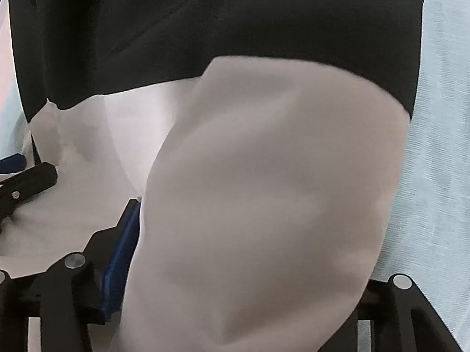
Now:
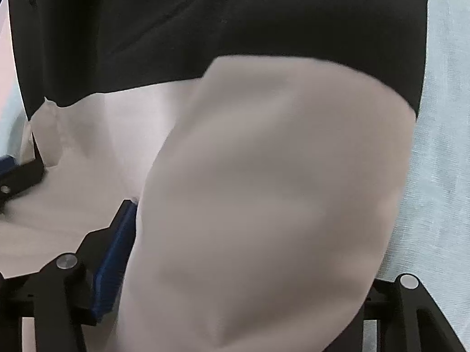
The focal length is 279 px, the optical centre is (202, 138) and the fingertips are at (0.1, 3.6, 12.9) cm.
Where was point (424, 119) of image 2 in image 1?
[418, 119]
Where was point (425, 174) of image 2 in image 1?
[420, 172]
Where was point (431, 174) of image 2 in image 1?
[425, 173]
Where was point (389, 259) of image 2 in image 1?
[385, 255]
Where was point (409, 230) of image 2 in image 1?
[404, 227]
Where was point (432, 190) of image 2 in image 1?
[427, 188]
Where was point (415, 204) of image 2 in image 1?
[410, 202]
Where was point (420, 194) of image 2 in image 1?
[415, 192]
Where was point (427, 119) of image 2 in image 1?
[421, 119]
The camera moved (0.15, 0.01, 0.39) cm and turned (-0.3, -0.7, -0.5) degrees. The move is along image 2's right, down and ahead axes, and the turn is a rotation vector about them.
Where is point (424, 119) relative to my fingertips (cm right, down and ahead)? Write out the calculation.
In image 1: (418, 119)
Lens distortion: too large to triangulate
Estimated depth ≈ 12.3 cm
Right of the camera ≈ 12.8 cm
Down from the camera ≈ -1.1 cm
Offset = (right, down, depth) - fingertips = (12.8, -1.1, 12.3) - (0.1, 3.6, 12.9) = (12.7, -4.7, -0.6) cm
Would closing now pinch that exact spot? no
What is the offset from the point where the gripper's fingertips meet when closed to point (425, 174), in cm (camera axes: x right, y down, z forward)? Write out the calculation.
In image 1: (420, 172)
Lens distortion: too large to triangulate
Estimated depth ≈ 11.8 cm
Right of the camera ≈ 12.4 cm
Down from the camera ≈ 2.0 cm
Offset = (right, down, depth) - fingertips = (12.4, 2.0, 11.8) - (0.1, 3.6, 12.9) = (12.3, -1.6, -1.1) cm
Would closing now pinch that exact spot? no
